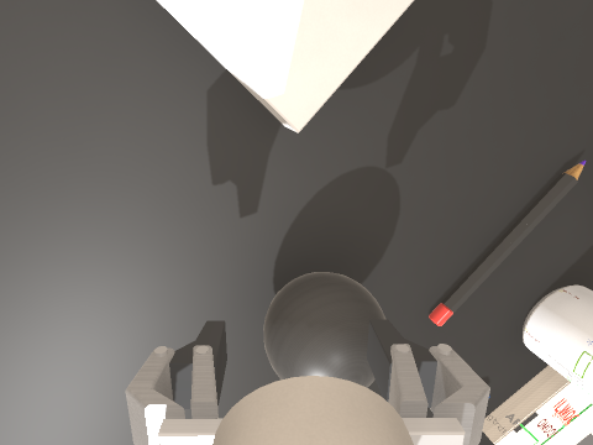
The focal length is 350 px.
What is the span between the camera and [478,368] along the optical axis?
0.310 metres

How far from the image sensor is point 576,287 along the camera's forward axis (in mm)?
293

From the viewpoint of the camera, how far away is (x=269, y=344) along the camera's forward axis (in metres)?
0.173

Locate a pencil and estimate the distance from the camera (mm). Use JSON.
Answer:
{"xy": [507, 244], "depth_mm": 245}

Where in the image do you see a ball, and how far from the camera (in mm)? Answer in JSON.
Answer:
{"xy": [321, 328], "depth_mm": 159}

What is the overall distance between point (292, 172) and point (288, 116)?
0.039 meters

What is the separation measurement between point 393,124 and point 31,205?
0.180 m

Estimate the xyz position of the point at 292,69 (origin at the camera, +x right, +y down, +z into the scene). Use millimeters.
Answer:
(-2, -61, 141)

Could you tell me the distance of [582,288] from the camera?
11.49 inches

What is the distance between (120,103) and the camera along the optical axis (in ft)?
0.469

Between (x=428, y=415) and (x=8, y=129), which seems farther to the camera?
(x=428, y=415)

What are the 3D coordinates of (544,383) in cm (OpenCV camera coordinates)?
(22.1, 14.5, 33.6)

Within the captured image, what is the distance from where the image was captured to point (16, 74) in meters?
0.127

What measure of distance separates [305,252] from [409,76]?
0.352 ft

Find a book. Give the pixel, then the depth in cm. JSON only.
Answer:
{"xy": [562, 403], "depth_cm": 33.8}

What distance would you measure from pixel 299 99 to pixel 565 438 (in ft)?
1.424

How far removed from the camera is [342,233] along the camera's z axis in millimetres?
208

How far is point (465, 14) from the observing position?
0.589 feet
